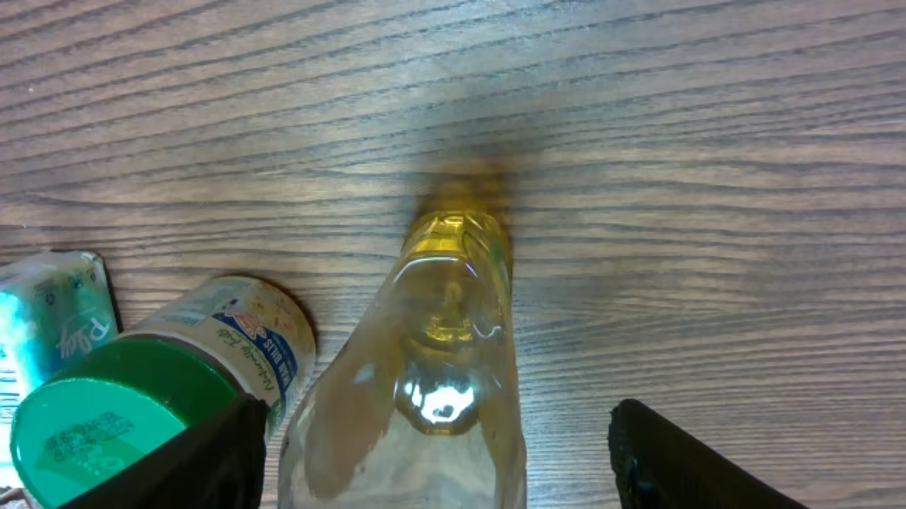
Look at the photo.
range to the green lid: 13.0 centimeters
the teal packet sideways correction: 15.9 centimeters left
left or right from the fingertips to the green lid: left
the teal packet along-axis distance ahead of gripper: 8.4 centimeters
